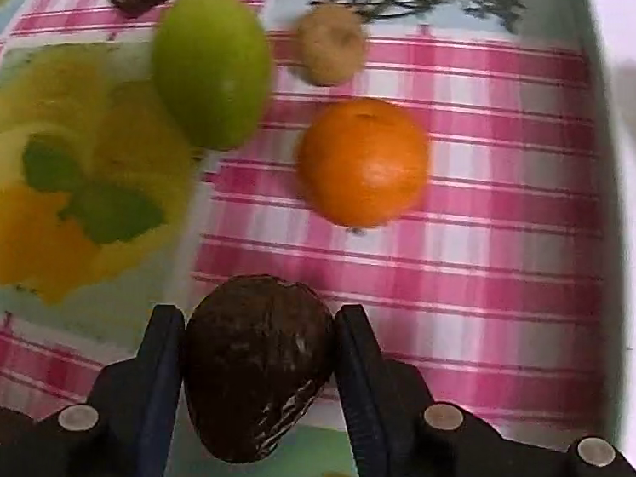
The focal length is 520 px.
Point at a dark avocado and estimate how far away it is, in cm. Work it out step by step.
Location: (257, 352)
Opposite edges: (192, 314), (306, 408)
Size in pixels = sqrt((306 - 192)^2 + (408 - 314)^2) = 148 px
Real size ≈ 3.2 cm
Depth = focal length * real size / size in pixels = 520 * 3.2 / 148 = 11.2 cm
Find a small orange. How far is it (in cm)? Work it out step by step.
Location: (362, 156)
Opposite edges: (296, 163), (428, 163)
Size in pixels = 428 - 296 = 132 px
Real size ≈ 3.4 cm
Depth = focal length * real size / size in pixels = 520 * 3.4 / 132 = 13.4 cm
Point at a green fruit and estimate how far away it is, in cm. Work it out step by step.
Location: (210, 48)
Opposite edges: (151, 69), (272, 69)
Size in pixels = 272 - 151 = 121 px
Real size ≈ 3.7 cm
Depth = focal length * real size / size in pixels = 520 * 3.7 / 121 = 15.9 cm
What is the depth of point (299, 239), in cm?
15.0
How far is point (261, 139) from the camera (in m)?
0.167
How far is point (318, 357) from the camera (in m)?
0.105
